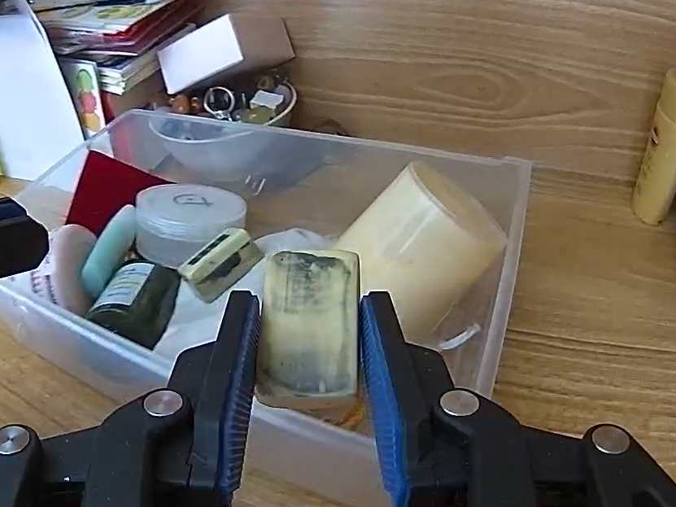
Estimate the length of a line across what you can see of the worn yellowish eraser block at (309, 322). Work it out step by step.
True size ~ 4.1 cm
Opposite edges: (307, 412), (312, 249)
Size in pixels = sqrt((312 - 307)**2 + (412 - 249)**2) = 163 px
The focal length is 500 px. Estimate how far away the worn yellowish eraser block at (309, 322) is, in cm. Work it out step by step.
Distance = focal length * true size / size in pixels = 500 * 4.1 / 163 = 12.6 cm
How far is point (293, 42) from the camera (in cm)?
38.3
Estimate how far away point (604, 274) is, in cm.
26.3
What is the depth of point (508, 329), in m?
0.24
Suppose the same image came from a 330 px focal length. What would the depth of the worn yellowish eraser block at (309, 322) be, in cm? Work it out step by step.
Distance = focal length * true size / size in pixels = 330 * 4.1 / 163 = 8.3 cm
